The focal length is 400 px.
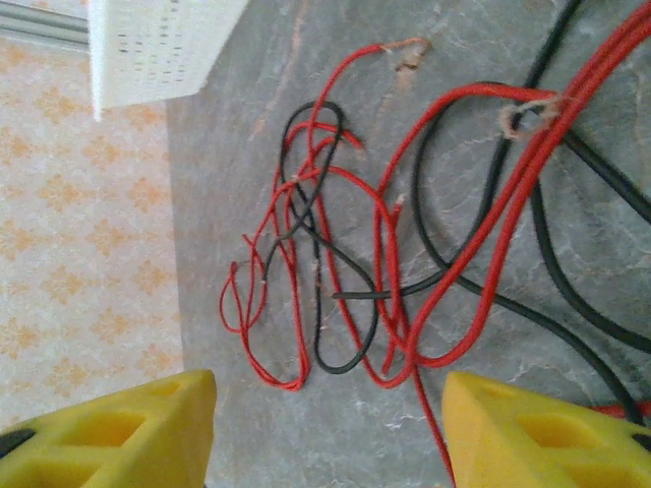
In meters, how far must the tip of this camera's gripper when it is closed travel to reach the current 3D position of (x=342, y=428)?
0.15

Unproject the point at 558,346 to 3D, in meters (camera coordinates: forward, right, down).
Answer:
(0.118, 0.068, 0.031)

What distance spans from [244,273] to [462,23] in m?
0.27

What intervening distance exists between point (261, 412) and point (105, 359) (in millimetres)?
424

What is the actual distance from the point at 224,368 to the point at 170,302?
31.4cm

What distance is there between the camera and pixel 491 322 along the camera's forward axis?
0.14m

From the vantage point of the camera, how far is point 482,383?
0.270ft

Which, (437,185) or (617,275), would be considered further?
(437,185)

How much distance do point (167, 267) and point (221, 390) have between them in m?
0.32

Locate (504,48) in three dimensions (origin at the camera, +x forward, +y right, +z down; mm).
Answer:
(128, 57, -62)

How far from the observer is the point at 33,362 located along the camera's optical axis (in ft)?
1.90

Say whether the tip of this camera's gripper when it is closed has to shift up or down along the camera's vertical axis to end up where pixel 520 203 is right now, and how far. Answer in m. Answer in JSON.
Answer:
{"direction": "up", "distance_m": 0.045}

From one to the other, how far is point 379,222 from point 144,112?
2.140ft

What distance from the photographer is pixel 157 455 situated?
64mm

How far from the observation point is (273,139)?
0.28 m

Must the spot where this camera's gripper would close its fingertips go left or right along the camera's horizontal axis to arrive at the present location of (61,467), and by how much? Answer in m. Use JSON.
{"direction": "left", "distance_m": 0.040}

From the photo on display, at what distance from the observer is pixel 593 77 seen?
0.09 metres

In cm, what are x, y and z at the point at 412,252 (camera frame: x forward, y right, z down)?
(16.9, 3.5, 0.5)

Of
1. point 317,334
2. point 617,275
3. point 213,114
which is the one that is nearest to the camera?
point 617,275

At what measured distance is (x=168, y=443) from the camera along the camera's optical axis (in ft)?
0.22

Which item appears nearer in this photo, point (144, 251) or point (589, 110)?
point (589, 110)

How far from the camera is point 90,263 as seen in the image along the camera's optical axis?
63.0 centimetres

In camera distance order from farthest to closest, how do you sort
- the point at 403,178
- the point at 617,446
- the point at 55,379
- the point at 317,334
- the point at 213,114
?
the point at 55,379 > the point at 213,114 > the point at 317,334 > the point at 403,178 > the point at 617,446

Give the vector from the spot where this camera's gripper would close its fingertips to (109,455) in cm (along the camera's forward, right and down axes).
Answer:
(-3.5, -3.3, -0.3)

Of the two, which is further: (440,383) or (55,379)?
(55,379)

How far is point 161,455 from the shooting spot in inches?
2.58

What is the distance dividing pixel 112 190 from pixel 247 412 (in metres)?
0.47
